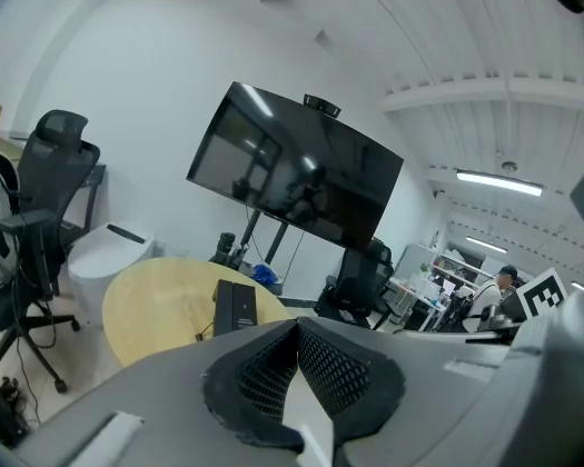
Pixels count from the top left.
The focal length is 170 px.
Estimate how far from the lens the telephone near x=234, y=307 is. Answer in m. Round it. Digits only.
0.41
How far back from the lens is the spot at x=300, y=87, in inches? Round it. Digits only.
45
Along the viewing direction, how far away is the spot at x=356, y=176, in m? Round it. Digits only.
0.91
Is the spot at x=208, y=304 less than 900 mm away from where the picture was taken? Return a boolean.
true
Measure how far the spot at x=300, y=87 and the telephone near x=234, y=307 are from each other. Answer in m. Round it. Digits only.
1.63
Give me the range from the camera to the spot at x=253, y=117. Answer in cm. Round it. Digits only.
82
